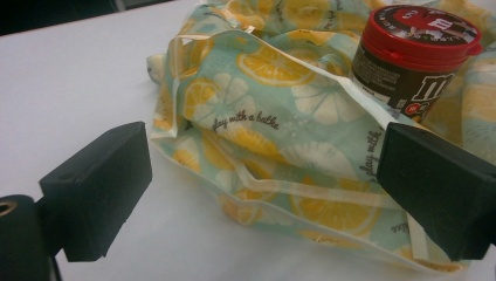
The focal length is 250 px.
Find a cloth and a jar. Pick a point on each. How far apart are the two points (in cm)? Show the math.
Cloth: at (263, 117), depth ≈ 13.9 cm
Jar: at (417, 57), depth ≈ 14.9 cm
Gap in the image plane ≈ 9.9 cm
Depth gap = 14.9 - 13.9 = 1.0 cm
Total distance = √(gap in the image plane² + depth gap²) = √(9.9² + 1.0²) = 10.0 cm
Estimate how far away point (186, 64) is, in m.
0.17
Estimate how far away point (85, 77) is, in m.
0.24
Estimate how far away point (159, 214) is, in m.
0.15
